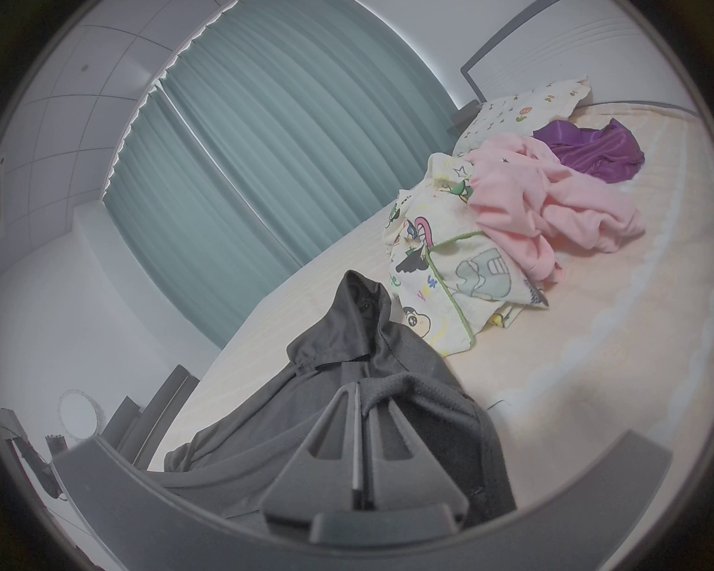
**I want to know how far the spot at pixel (x=282, y=418) is from the spot at pixel (x=305, y=157). (Unit: millimetres)**
It comes to 1485 mm.

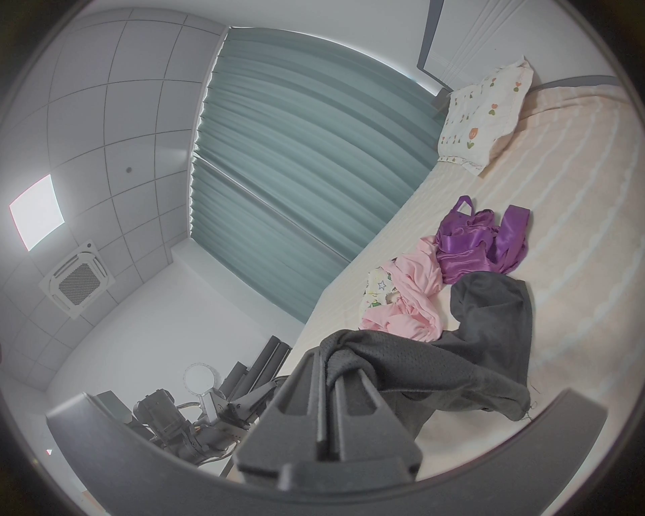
**I want to know how far the spot at pixel (x=434, y=226) is from the spot at pixel (x=363, y=167). (Unit: millimetres)**
It comes to 1066 mm.

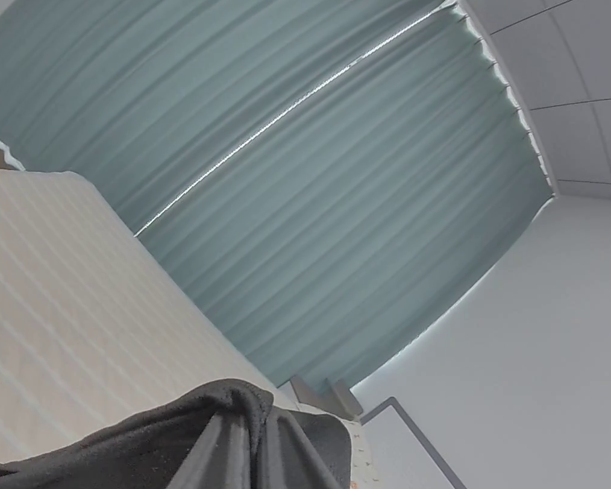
**I want to know how far the spot at pixel (x=102, y=353) is from the spot at pixel (x=21, y=135). (Unit: millimetres)**
It comes to 1619 mm.

